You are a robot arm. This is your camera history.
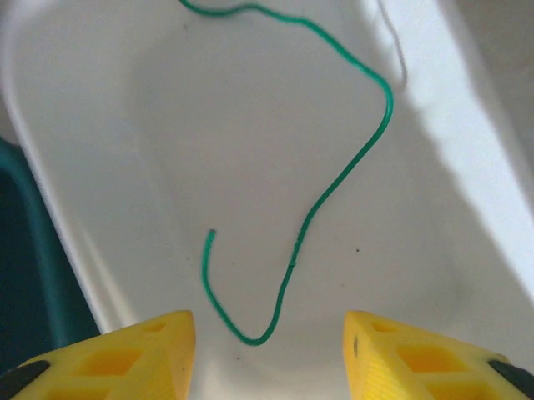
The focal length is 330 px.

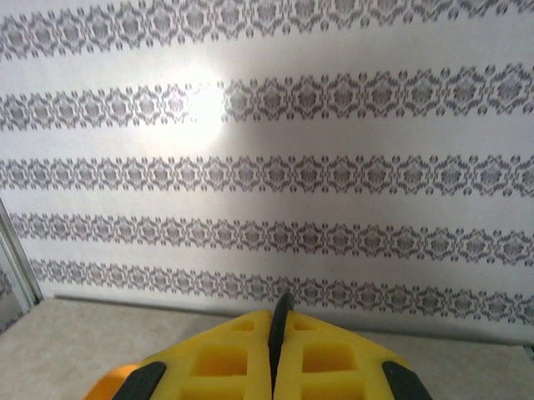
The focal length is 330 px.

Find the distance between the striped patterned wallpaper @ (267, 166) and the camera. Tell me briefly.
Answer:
61.2cm or so.
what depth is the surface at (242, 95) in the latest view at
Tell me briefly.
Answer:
That's 56.7cm.
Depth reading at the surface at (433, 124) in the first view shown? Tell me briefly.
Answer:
Depth: 13.6cm.
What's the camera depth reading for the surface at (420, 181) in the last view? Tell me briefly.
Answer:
Somewhere near 56.2cm.
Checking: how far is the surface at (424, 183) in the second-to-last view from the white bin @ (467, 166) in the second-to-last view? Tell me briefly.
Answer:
About 3.5cm apart.
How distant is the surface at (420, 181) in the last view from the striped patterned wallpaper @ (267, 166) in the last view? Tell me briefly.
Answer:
About 26.9cm.
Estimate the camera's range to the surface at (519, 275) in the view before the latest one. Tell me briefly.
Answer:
Approximately 11.9cm.
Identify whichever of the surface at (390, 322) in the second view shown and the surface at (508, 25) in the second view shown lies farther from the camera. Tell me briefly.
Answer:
The surface at (390, 322) in the second view shown is more distant.
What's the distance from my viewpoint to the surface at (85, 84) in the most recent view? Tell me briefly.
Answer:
The depth is 61.8cm.
